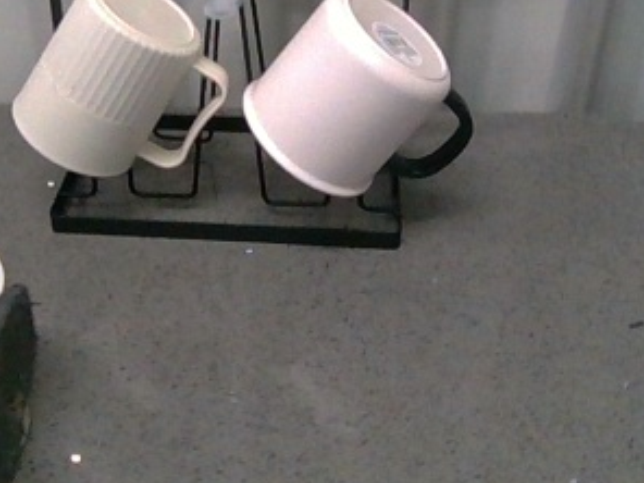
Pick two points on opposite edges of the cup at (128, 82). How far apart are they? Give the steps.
Actual span ≈ 11.6 cm
Opposite edges: (73, 171), (177, 5)
Span in pixels = √((177 - 73)² + (171 - 5)²) = 196 px
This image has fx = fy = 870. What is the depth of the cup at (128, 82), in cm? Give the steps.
Depth = focal length · actual span / span in pixels = 870 · 11.6 / 196 = 51.5 cm
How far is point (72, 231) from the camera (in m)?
0.563
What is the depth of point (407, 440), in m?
0.424
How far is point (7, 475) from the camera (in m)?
0.091
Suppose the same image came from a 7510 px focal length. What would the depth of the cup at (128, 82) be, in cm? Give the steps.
Depth = focal length · actual span / span in pixels = 7510 · 11.6 / 196 = 444.5 cm
